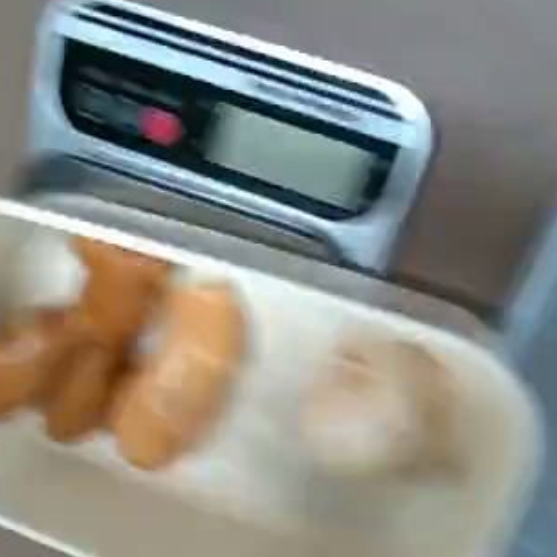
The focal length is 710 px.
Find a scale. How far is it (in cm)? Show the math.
Position in the image: (250, 138)
Edge pixels: (32, 88), (425, 173)
Size in the image = √((425 - 32)² + (173 - 88)²) = 402 px
True size ≈ 15.5 cm
Depth = focal length · true size / size in the image = 710 · 15.5 / 402 = 27.4 cm
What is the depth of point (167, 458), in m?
0.269
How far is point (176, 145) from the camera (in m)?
0.267
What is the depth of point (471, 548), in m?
0.209
